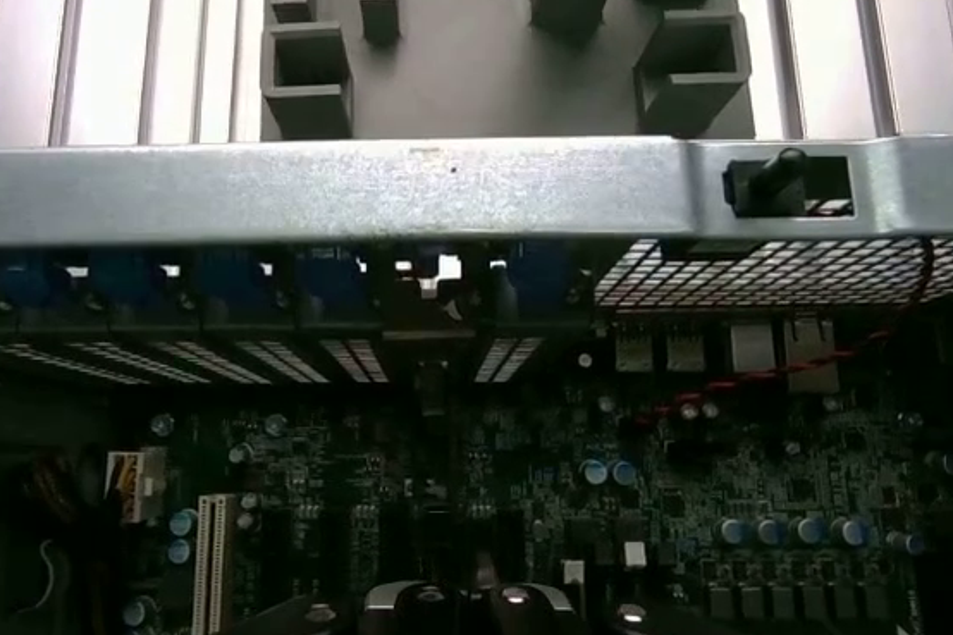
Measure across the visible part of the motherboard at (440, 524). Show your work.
Actual size ≈ 26.5 cm
Edges: (158, 518), (923, 536)
Apparent size = √((923 - 158)² + (536 - 518)²) = 765 px
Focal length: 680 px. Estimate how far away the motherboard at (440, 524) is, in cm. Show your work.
Distance from the camera = focal length · actual size / apparent size = 680 · 26.5 / 765 = 23.6 cm
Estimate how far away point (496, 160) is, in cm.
10.6
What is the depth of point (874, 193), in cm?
10.5
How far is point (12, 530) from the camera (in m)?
0.19
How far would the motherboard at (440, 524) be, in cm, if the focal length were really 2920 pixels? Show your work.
Distance from the camera = focal length · actual size / apparent size = 2920 · 26.5 / 765 = 101.2 cm
